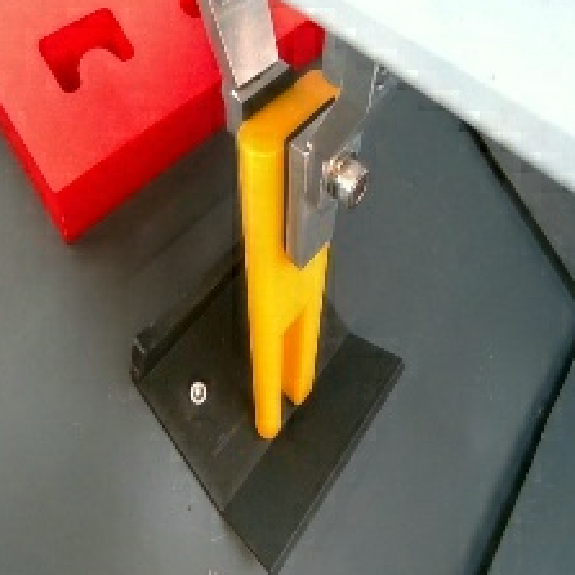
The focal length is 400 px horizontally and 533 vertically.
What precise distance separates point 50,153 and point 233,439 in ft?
0.480

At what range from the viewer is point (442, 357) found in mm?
308

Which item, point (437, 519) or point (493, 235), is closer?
point (437, 519)

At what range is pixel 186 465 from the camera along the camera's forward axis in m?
0.221

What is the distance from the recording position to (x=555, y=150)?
64 millimetres

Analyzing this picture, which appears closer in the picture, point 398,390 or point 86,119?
point 86,119

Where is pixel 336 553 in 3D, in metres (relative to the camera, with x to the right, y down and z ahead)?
(0.030, 0.122, 0.244)

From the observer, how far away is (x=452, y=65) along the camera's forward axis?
0.067 metres

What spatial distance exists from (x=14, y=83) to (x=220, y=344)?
144 mm

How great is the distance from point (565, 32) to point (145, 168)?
0.214 meters

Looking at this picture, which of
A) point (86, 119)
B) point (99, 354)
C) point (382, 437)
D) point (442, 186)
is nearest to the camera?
point (86, 119)

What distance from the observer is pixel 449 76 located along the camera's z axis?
69 mm

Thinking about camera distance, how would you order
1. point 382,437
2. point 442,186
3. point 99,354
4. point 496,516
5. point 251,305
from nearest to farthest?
point 251,305 → point 99,354 → point 382,437 → point 496,516 → point 442,186

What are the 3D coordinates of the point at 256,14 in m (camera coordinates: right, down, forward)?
(-0.009, -0.062, 0.121)

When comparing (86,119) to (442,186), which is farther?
(442,186)

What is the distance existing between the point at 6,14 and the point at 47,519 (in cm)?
18.9

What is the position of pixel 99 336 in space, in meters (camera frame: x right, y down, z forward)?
(-0.106, 0.021, 0.220)

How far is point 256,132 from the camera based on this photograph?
0.120 meters

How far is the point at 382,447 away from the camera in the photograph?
0.272 meters

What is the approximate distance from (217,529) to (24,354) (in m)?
0.126

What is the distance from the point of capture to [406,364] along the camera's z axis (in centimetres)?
29.4

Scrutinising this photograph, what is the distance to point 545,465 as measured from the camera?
0.988 feet

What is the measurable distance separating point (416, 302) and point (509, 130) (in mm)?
252
